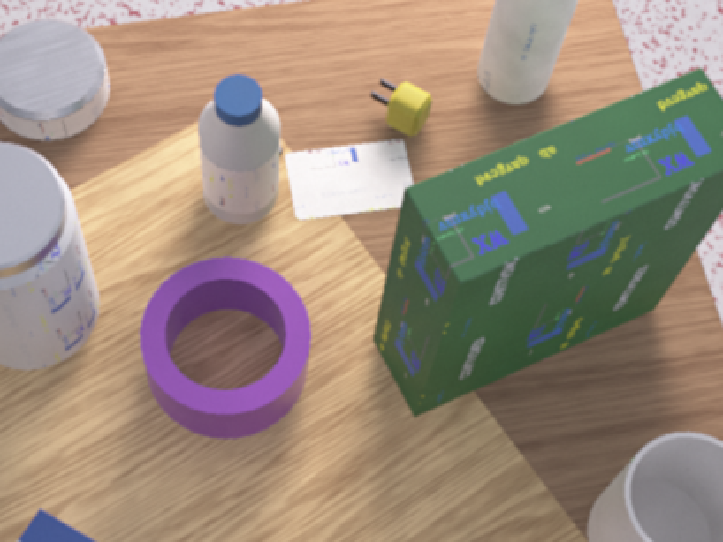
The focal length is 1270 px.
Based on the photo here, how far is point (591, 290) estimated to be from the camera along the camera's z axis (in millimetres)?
765

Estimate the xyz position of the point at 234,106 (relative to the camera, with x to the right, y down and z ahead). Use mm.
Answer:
(-78, -101, 783)

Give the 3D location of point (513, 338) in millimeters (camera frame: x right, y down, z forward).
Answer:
(92, 41, 776)

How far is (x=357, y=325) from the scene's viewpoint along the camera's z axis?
856 mm

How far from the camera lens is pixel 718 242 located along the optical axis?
1.994 metres

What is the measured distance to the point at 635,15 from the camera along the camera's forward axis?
2.173 m

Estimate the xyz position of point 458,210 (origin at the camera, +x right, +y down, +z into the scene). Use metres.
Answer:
(0.050, -0.031, 0.664)

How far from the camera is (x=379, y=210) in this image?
2.941 feet

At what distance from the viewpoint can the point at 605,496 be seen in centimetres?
77.8

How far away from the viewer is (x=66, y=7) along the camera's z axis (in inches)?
82.62

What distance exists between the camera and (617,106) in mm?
699

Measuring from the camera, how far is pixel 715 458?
75.9 centimetres
